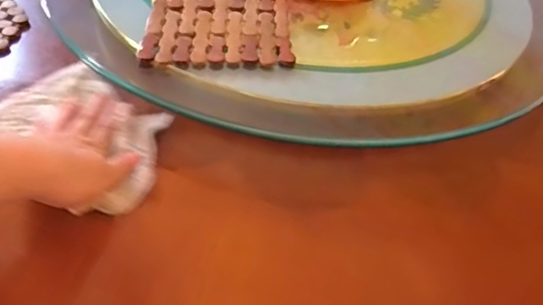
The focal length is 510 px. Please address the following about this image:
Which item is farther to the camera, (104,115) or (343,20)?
(343,20)

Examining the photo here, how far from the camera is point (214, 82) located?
0.499 metres

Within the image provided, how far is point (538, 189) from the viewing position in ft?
1.631

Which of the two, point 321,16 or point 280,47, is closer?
point 280,47

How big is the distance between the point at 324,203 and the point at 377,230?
0.163 ft

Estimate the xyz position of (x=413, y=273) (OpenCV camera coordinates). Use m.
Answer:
(0.113, 0.095, 0.421)

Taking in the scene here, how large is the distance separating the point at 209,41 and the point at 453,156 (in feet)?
0.876

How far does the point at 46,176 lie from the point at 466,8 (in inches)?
20.42

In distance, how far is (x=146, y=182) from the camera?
44.0 centimetres

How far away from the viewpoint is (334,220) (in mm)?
450

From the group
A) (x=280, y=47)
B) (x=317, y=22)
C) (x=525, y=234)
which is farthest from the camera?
(x=317, y=22)

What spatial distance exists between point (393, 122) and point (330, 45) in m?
0.117

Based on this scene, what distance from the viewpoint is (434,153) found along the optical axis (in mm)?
511

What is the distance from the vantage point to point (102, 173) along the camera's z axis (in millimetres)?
400

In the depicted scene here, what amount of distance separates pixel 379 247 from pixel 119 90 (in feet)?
0.955

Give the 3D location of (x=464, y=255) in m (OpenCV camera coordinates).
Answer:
(0.160, 0.085, 0.439)

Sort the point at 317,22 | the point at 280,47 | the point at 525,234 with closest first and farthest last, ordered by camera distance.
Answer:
the point at 525,234 < the point at 280,47 < the point at 317,22

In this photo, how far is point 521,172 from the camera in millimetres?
508

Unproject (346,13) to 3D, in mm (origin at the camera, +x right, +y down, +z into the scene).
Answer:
(87, -162, 591)

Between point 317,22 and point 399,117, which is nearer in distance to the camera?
point 399,117

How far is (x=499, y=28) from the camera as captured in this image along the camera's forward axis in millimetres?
598

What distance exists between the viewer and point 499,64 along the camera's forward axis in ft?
1.816

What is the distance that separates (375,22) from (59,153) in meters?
0.383
